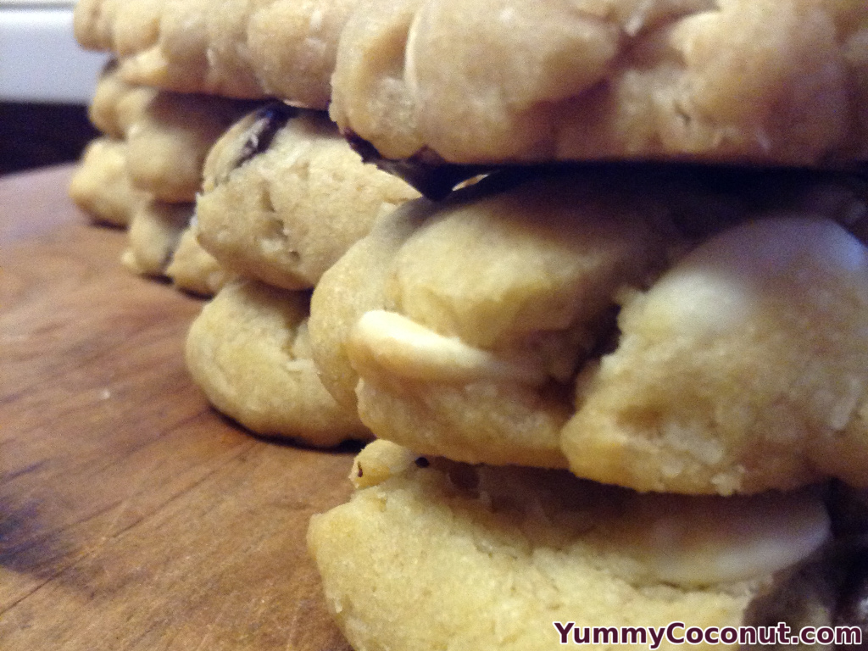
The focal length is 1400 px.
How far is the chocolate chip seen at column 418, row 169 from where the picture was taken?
90 millimetres
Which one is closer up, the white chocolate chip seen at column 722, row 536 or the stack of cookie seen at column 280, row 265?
the white chocolate chip
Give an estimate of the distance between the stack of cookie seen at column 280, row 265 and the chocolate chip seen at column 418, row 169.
29 millimetres
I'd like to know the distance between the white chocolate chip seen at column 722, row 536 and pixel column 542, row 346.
15 millimetres
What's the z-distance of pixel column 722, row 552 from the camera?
80 millimetres
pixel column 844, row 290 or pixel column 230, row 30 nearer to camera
pixel column 844, row 290
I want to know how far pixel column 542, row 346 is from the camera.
79 millimetres
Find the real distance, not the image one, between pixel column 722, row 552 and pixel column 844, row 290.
16 millimetres
